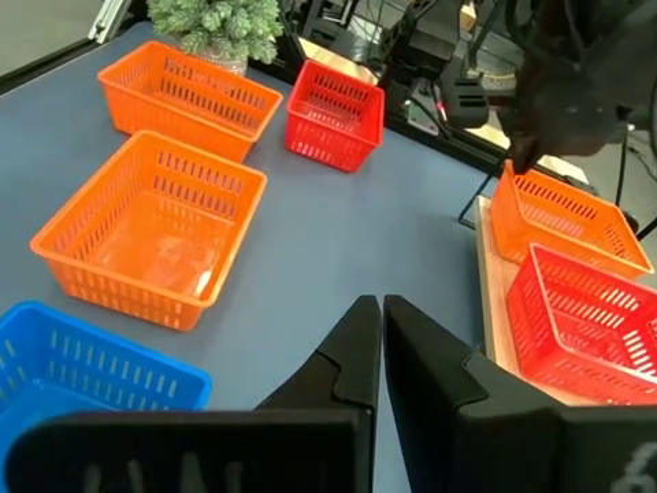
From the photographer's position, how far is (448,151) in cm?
64.4

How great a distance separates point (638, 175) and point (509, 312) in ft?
11.608

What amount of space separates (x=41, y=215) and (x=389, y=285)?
293mm

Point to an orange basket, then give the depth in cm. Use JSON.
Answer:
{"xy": [567, 218], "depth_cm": 50.0}

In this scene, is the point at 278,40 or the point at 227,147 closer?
the point at 227,147

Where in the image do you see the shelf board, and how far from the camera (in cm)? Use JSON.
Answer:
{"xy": [494, 267], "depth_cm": 42.2}

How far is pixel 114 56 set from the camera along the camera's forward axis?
0.527m

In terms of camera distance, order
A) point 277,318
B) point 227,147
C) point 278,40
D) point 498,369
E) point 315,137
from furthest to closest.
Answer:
point 278,40
point 315,137
point 227,147
point 277,318
point 498,369

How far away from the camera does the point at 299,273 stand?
1.299 ft

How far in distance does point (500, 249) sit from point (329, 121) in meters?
0.286

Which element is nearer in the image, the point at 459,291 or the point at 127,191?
the point at 127,191

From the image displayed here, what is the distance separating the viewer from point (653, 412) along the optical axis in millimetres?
35

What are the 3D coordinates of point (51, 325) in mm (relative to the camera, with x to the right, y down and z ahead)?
(-147, 42, 243)

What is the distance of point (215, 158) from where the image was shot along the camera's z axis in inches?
14.77

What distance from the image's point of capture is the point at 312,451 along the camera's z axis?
0.117ft

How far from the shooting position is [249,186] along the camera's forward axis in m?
0.382

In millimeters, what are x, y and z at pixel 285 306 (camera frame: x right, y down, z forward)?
(-35, 48, 366)

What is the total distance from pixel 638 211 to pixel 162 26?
3.103m

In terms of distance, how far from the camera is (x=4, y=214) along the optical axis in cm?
33.8
